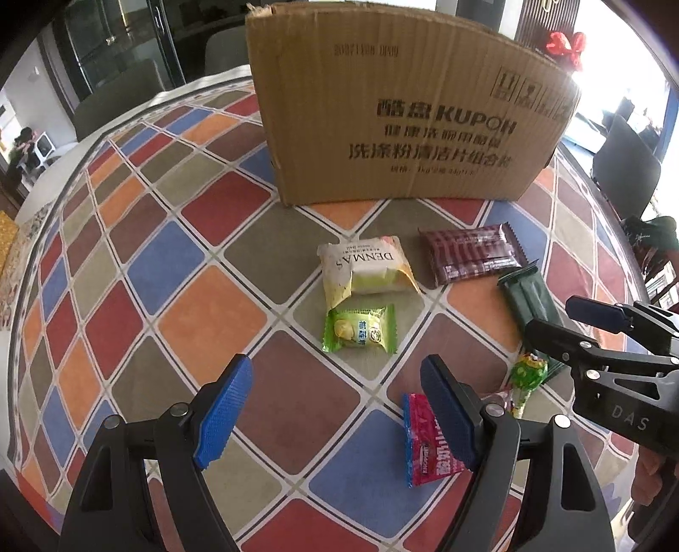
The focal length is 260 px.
From the viewpoint of this photo, the small green packet located at x=360, y=329 is fourteen centimetres away.
The range offset of point x=221, y=166 beyond the cardboard box located at x=408, y=115 is eleven centimetres.
Looking through the camera, the pink packet located at x=420, y=450 is about twelve centimetres away.
